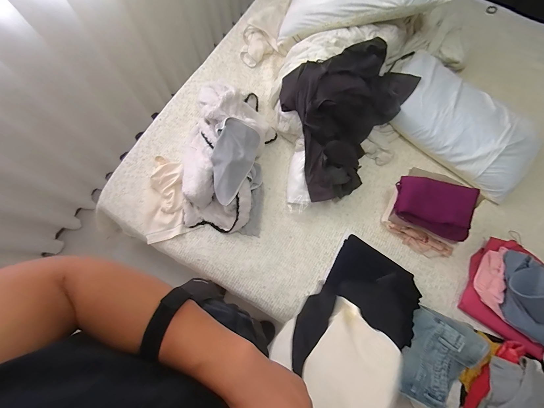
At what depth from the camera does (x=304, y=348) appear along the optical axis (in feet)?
1.529

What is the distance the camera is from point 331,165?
2.994 feet

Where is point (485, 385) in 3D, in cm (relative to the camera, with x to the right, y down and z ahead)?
(66.0, 56.2, 75.3)

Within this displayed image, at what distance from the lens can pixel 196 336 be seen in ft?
0.879

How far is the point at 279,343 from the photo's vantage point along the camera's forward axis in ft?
1.648

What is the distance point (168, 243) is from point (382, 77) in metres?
1.121

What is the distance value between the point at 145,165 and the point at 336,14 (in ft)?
3.438

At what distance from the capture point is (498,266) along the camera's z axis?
0.846 metres

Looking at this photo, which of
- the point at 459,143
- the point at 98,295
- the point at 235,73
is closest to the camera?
the point at 98,295

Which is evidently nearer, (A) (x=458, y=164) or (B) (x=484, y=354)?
(B) (x=484, y=354)

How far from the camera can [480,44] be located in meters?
1.267

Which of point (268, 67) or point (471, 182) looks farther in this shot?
point (268, 67)

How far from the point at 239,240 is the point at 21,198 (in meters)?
1.226

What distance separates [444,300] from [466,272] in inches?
5.42

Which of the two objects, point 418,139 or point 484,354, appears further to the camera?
point 418,139

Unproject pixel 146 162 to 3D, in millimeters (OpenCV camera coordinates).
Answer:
(-527, -173, 1018)

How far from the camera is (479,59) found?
124.7 centimetres

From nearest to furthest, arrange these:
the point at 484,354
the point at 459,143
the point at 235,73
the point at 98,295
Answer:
the point at 98,295 → the point at 484,354 → the point at 459,143 → the point at 235,73

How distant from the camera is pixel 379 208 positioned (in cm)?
99.2

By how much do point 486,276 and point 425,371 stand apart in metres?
0.390

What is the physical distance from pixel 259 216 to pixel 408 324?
0.624 m

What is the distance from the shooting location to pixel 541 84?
1184mm

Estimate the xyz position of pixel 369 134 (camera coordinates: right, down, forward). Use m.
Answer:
(0.411, -0.294, 1.031)
